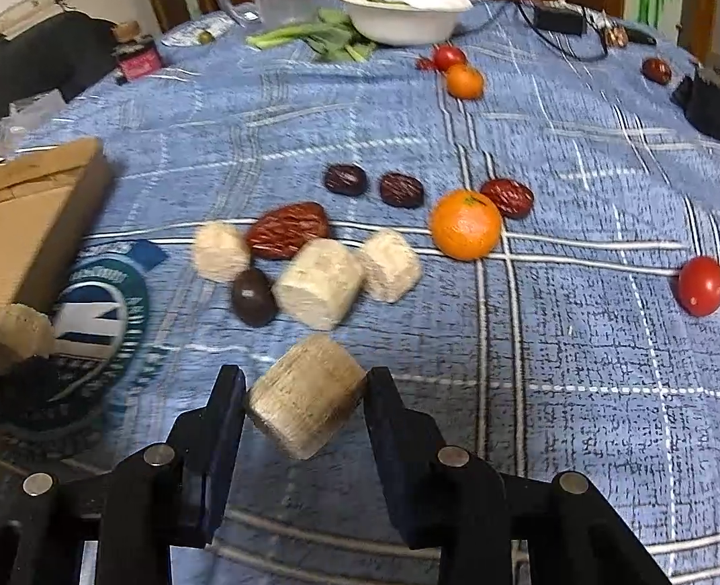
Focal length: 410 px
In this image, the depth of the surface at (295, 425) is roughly 103mm.
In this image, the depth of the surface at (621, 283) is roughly 181mm.
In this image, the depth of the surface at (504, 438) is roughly 145mm.
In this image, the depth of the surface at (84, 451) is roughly 148mm.
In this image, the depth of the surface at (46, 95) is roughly 657mm.
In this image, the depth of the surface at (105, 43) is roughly 974mm.
